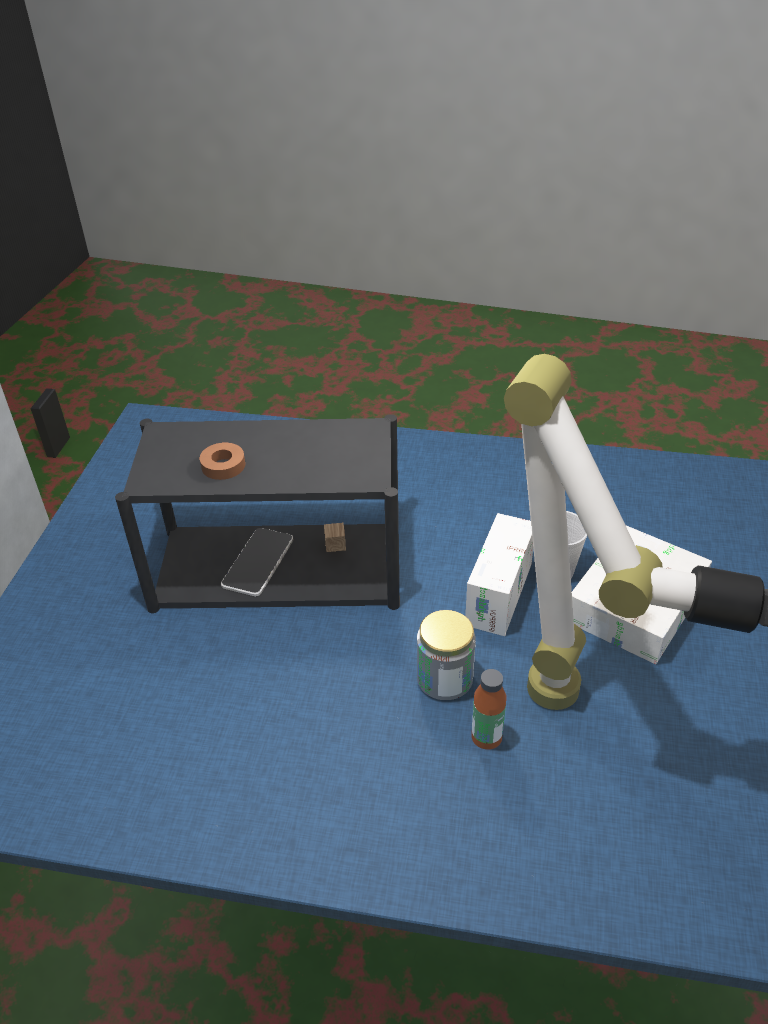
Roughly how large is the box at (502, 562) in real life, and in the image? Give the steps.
Actual size ≈ 19.6 cm
Endpoints: (479, 628), (519, 518)
Apparent size = √((519 - 479)² + (628 - 518)²) = 117 px
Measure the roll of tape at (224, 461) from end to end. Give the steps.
Actual size ≈ 6.7 cm
Endpoints: (200, 461), (244, 461)
Apparent size = 244 - 200 = 44 px
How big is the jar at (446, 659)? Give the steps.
Actual size ≈ 13.5 cm
Endpoints: (446, 610), (446, 699)
Apparent size = 699 - 610 = 89 px
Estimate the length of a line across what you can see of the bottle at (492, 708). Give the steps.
Actual size ≈ 4.2 cm
Endpoints: (473, 707), (504, 710)
Apparent size = √((504 - 473)² + (710 - 707)²) = 31 px
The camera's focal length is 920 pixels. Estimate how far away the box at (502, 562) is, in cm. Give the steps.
Distance from the camera = focal length · actual size / apparent size = 920 · 19.6 / 117 = 154.1 cm
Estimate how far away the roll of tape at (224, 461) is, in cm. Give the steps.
Distance from the camera = focal length · actual size / apparent size = 920 · 6.7 / 44 = 140.1 cm
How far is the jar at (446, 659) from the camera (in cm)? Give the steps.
Distance from the camera = focal length · actual size / apparent size = 920 · 13.5 / 89 = 139.6 cm
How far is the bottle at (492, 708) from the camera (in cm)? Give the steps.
Distance from the camera = focal length · actual size / apparent size = 920 · 4.2 / 31 = 124.6 cm
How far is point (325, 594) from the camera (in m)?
1.54
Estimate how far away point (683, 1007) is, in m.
1.86
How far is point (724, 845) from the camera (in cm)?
121.0
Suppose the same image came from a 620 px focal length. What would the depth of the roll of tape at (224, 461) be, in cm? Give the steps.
Distance from the camera = focal length · actual size / apparent size = 620 · 6.7 / 44 = 94.4 cm
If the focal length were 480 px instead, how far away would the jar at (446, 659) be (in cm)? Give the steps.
Distance from the camera = focal length · actual size / apparent size = 480 · 13.5 / 89 = 72.8 cm
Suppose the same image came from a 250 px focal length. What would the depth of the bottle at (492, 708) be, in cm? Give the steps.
Distance from the camera = focal length · actual size / apparent size = 250 · 4.2 / 31 = 33.9 cm
